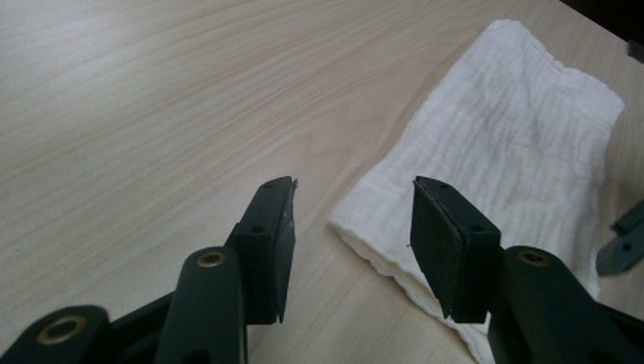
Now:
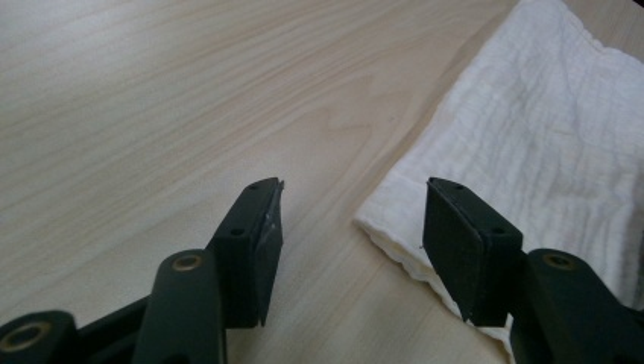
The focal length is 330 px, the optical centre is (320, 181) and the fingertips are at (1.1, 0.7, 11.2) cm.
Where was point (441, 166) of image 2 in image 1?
[405, 175]
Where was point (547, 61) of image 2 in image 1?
[510, 81]
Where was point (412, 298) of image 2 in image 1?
[388, 302]
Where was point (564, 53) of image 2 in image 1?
[527, 74]
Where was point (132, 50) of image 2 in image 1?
[133, 90]
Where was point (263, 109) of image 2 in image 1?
[251, 138]
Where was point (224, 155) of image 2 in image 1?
[216, 181]
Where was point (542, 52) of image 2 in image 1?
[506, 73]
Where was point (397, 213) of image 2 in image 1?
[364, 215]
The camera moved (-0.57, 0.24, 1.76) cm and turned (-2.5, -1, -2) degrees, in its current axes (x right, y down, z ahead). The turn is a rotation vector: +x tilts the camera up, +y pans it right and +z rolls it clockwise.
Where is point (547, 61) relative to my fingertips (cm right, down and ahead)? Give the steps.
Same point in image 1: (510, 81)
Lens distortion: small
Corrected for the turn = (510, 81) rotated by (2.5, 1, 2) degrees = (524, 71)
Disparity in x = 524 - 547 = -23 px
Pixels from centre = 524 - 320 = 204 px
Depth = (focal length * move right - pixels from centre * move ahead) / disparity = (330 * (-0.57) - 204 * 1.76) / (-23) = (-188.1 - 359.04) / (-23) = -547.14 / (-23) = 23.8 cm
Right of the camera ~ 16.6 cm
Down from the camera ~ -8.8 cm
From the fingertips = (right, down, depth) - fingertips = (16.6, -8.8, 23.8) - (1.1, 0.7, 11.2) = (15.5, -9.5, 12.6) cm
If I closed now, would that point be between the fingertips? no
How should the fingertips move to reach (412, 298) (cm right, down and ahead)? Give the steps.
Same point in image 1: (388, 302)
Lens distortion: small
Corrected for the turn = (388, 302) rotated by (2.5, 1, 2) degrees = (389, 289)
Disparity in x = 389 - 412 = -23 px
Pixels from centre = 389 - 320 = 69 px
Depth = (focal length * move right - pixels from centre * move ahead) / disparity = (330 * (-0.57) - 69 * 1.76) / (-23) = (-188.1 - 121.44) / (-23) = -309.54 / (-23) = 13.5 cm
Right of the camera = (x - centre x) * depth / focal length = (412 - 320) * 13.5 / 330 = 3.8 cm
Down from the camera = (y - centre y) * depth / focal length = (298 - 181) * 13.5 / 330 = 4.8 cm
From the fingertips = (right, down, depth) - fingertips = (3.8, 4.8, 13.5) - (1.1, 0.7, 11.2) = (2.7, 4.1, 2.3) cm
If I closed now, would that point be between the fingertips? no
